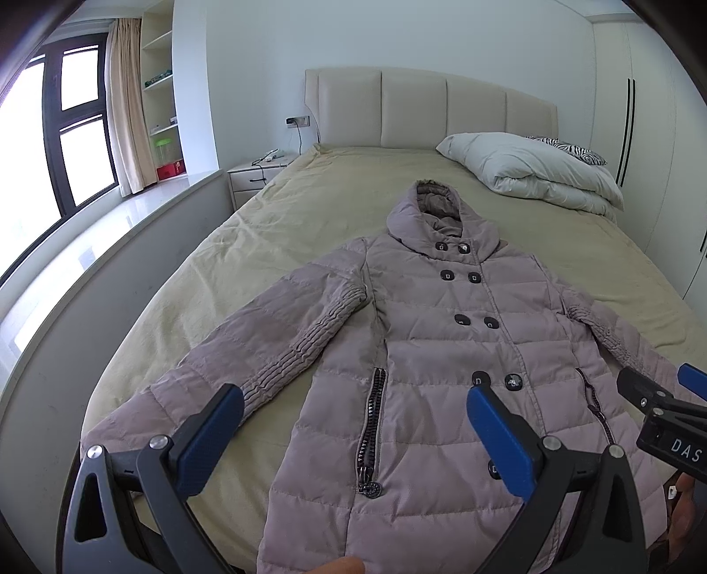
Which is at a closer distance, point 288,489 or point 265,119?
point 288,489

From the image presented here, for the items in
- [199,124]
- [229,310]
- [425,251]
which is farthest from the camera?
[199,124]

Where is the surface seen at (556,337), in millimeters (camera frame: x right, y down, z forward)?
(318, 50, 336)

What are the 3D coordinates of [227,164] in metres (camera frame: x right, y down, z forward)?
(-0.990, -1.105, 1.750)

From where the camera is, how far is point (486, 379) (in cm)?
29.1

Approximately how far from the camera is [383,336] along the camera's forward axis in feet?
1.147

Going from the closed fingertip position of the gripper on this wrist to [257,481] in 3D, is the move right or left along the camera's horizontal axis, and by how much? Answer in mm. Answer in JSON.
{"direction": "left", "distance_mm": 95}

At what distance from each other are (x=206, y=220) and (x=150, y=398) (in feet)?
5.338

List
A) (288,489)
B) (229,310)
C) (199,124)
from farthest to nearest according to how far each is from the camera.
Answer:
(199,124)
(229,310)
(288,489)

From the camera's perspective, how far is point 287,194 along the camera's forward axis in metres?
0.869

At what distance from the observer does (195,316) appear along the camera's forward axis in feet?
1.300

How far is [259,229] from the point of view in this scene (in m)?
0.648

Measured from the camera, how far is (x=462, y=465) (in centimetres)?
20.9

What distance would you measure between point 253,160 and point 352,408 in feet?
7.365

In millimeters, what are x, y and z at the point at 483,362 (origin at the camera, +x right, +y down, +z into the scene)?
(164, 72, 311)

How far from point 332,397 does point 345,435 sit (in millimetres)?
48

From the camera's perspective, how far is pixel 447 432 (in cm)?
23.8

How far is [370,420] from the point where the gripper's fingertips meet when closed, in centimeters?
15.0

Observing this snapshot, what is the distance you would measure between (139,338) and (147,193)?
1882 mm

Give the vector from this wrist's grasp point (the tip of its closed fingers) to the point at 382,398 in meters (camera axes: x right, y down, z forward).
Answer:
(0.031, 0.064, 0.146)

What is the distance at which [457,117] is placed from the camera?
1.428 metres

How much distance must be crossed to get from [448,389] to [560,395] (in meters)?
0.166

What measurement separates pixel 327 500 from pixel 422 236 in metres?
0.483

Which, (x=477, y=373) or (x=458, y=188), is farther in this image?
(x=458, y=188)

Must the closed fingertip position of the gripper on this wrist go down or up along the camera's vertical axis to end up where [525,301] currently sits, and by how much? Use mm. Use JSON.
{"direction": "up", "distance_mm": 42}

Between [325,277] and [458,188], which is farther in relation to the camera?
[458,188]

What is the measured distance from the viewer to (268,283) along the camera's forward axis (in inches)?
18.14
